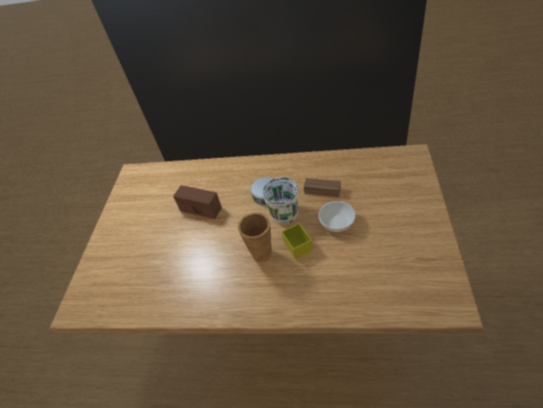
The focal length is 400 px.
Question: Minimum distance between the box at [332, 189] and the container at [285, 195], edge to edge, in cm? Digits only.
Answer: 4.7

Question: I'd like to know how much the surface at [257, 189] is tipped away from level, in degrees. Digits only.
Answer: 1

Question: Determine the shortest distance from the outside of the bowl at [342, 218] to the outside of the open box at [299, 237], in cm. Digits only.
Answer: 5.1

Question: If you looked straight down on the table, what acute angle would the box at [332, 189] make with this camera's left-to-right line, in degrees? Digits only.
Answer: 15

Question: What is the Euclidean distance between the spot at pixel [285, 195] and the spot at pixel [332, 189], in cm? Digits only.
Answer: 13.1

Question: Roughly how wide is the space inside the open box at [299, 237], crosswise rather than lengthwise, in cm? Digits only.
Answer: 4.9

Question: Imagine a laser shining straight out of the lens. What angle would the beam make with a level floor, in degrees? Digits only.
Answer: 47

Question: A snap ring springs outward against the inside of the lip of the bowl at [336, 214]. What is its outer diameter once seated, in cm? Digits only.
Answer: 9.0

